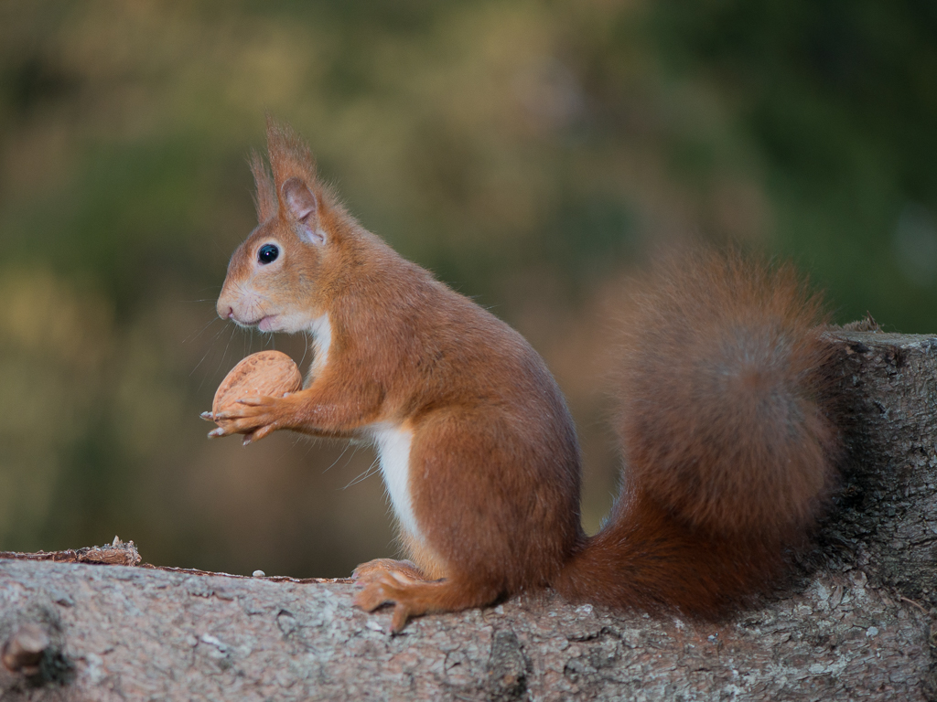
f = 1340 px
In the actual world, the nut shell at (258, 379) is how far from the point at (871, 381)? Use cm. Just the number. 23.0
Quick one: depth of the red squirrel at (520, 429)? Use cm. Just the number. 47.4
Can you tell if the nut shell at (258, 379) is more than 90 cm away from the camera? no
